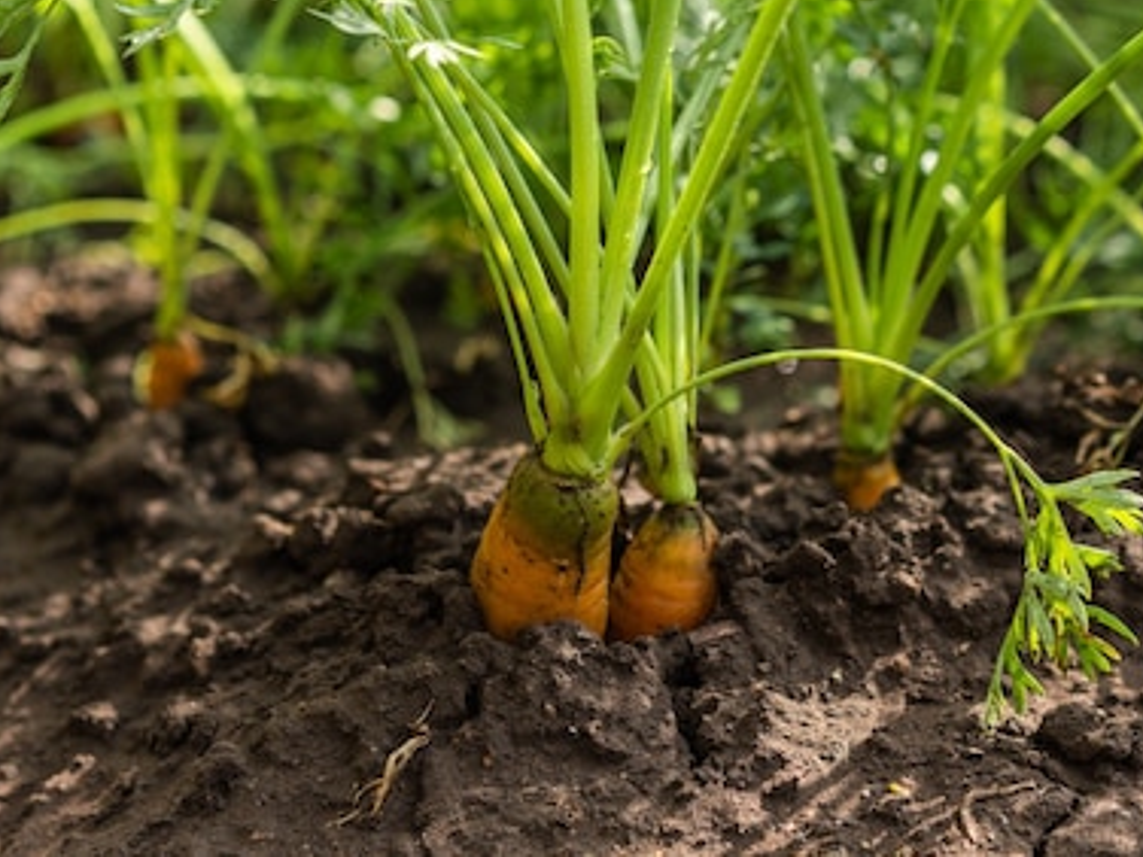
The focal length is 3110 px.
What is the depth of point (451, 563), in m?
0.812
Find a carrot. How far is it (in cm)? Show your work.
Pixel: (545, 551)
Endpoints: (512, 639), (569, 478)
Size in the image = sqrt((569 - 512)**2 + (639 - 478)**2) = 171 px
Real size ~ 4.2 cm
Depth = focal length * real size / size in the image = 3110 * 4.2 / 171 = 76.4 cm
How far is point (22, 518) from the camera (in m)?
0.945
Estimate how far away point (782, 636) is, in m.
0.780
